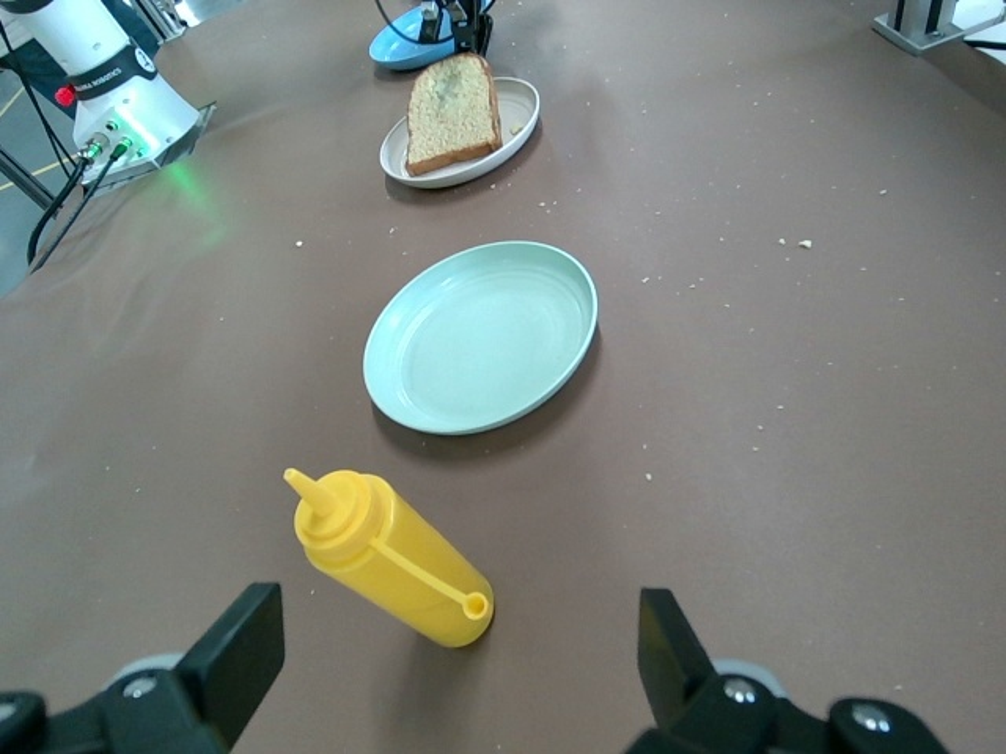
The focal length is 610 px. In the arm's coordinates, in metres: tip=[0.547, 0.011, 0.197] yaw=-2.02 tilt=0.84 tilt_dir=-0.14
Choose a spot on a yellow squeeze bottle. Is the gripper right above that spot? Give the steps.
Yellow squeeze bottle: pixel (362, 534)
Going straight down, the gripper lands at: (612, 723)
Offset right in the image ≈ -0.073 m
Offset up in the image ≈ 0.054 m
Image right, in the arm's axes = (cos(yaw), sin(yaw)) = (cos(-2.02), sin(-2.02)) = (-0.434, -0.901)
Image up, in the arm's axes = (-sin(yaw), cos(yaw)) = (0.901, -0.434)
Move = offset right × image right + offset up × image up = -0.073 × (-0.434, -0.901) + 0.054 × (0.901, -0.434) = (0.080, 0.042) m
Target = tip + move = (0.547, 0.011) + (0.080, 0.042) = (0.627, 0.053) m
Distance to move = √(0.080² + 0.042²) = 0.090 m
Lined up (within 0.02 m)? 0.090 ≥ 0.02, so no
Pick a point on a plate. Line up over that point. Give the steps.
Plate: pixel (488, 333)
Going straight down, the gripper lands at: (612, 723)
Offset right in the image ≈ -0.070 m
Offset up in the image ≈ 0.294 m
Image right, in the arm's axes = (cos(yaw), sin(yaw)) = (cos(-2.02), sin(-2.02)) = (-0.434, -0.901)
Image up, in the arm's axes = (-sin(yaw), cos(yaw)) = (0.901, -0.434)
Move = offset right × image right + offset up × image up = -0.070 × (-0.434, -0.901) + 0.294 × (0.901, -0.434) = (0.295, -0.065) m
Target = tip + move = (0.547, 0.011) + (0.295, -0.065) = (0.842, -0.054) m
Distance to move = √(0.295² + (-0.065)²) = 0.302 m
Lined up before moving (within 0.02 m)? 0.302 ≥ 0.02, so no
